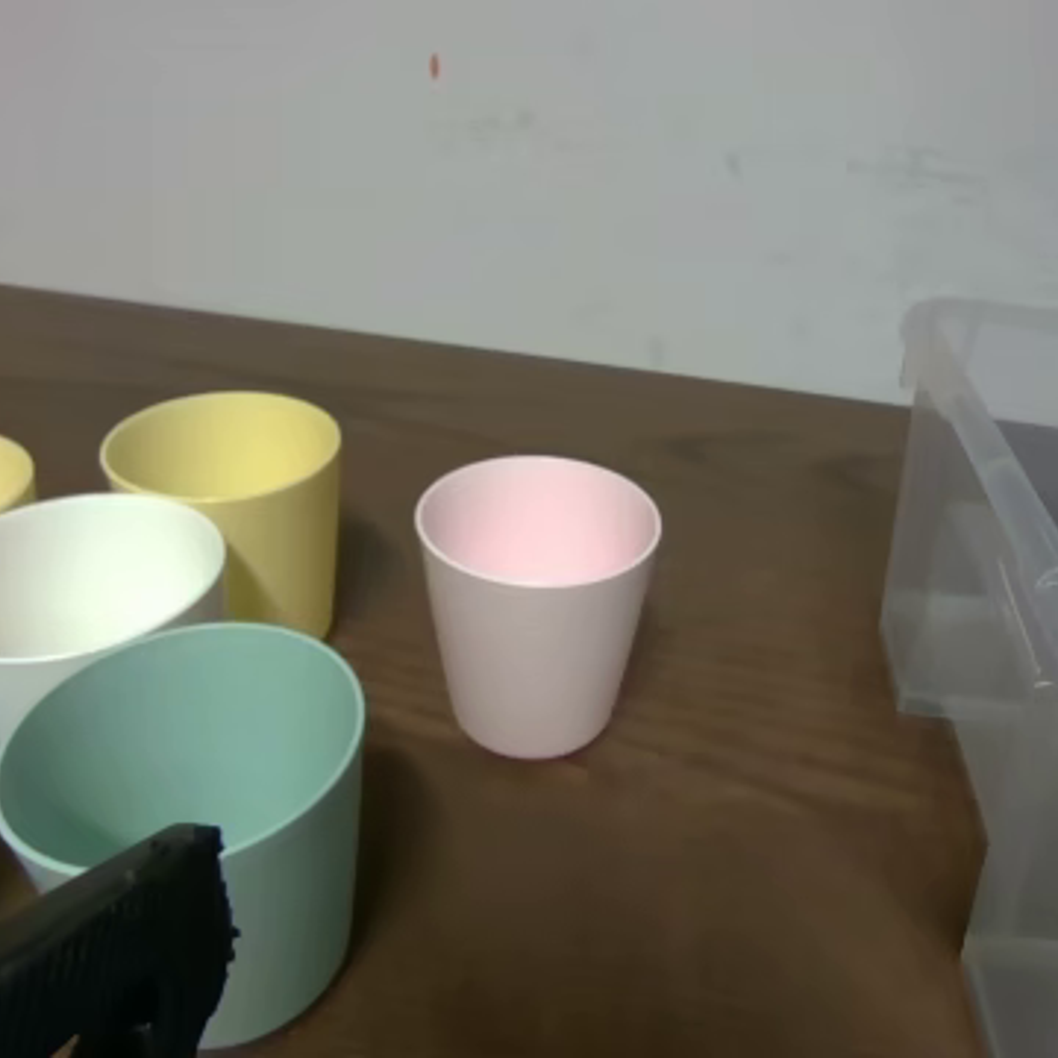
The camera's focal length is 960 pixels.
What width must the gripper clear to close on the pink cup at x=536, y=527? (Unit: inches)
2.7
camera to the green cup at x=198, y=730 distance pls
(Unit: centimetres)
25.4
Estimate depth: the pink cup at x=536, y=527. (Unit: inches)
13.5
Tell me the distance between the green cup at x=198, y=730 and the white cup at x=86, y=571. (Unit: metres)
0.077
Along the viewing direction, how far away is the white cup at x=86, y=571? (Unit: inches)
11.5
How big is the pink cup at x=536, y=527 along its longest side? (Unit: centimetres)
10.1
